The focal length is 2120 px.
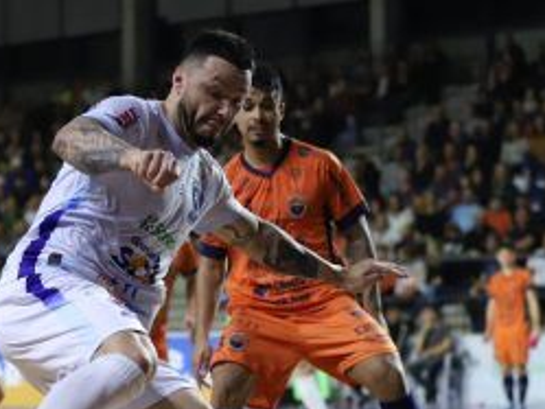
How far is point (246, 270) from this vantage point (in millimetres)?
10770

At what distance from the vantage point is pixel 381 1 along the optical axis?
44.2m

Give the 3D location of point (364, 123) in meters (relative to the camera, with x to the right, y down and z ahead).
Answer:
(1.71, -1.51, 39.72)

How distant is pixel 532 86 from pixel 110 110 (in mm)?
30479

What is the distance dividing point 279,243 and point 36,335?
1364 millimetres

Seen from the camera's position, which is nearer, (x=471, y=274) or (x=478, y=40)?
(x=471, y=274)

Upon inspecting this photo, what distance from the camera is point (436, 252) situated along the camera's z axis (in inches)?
1263

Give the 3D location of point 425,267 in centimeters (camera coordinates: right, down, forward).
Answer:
(226, 94, 3139)

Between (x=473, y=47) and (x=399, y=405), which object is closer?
(x=399, y=405)

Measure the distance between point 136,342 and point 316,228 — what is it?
3.72m

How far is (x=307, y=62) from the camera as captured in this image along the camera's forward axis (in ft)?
151

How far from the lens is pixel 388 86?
40.3m

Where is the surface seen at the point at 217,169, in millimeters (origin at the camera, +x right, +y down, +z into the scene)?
(-203, -130, 7886)

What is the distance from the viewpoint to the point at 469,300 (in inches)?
1214

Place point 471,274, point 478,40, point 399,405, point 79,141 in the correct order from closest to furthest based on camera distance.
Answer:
point 79,141 < point 399,405 < point 471,274 < point 478,40

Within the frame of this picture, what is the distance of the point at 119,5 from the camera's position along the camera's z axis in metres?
49.9

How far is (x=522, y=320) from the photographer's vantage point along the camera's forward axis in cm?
2862

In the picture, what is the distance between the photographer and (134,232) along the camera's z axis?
24.7ft

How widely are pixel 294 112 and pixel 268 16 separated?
688 cm

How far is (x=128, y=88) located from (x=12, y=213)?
24.0ft

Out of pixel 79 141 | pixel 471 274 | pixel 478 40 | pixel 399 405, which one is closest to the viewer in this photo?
pixel 79 141

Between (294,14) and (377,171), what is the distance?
12036 mm

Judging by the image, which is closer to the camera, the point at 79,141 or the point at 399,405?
the point at 79,141
